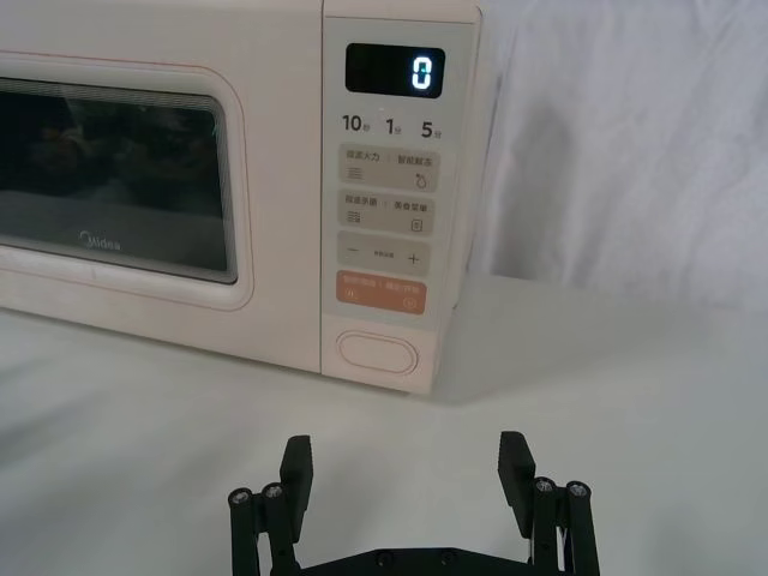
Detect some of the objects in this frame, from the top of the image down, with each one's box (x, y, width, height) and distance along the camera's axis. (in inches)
1. white microwave oven: [0, 0, 492, 392], 11.4 in
2. white curtain: [470, 0, 298, 311], 21.8 in

